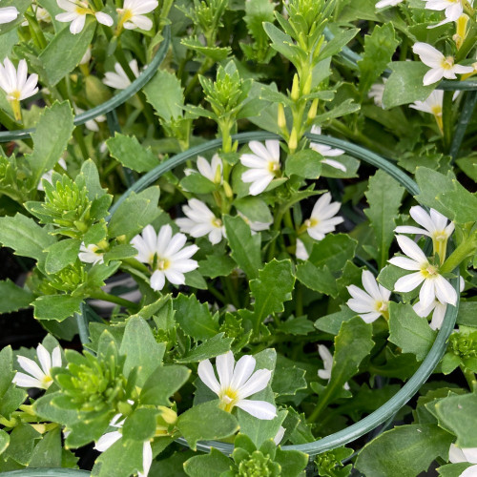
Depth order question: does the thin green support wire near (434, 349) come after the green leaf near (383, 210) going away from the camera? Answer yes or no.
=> no
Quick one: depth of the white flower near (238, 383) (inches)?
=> Around 14.4 in.
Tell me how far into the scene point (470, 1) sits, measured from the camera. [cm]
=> The depth is 39.8 cm.
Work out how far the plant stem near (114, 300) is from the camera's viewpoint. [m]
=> Maybe 0.421 m.
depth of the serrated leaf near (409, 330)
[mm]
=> It's 375 mm away.
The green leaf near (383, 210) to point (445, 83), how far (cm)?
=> Approximately 6.9 cm.
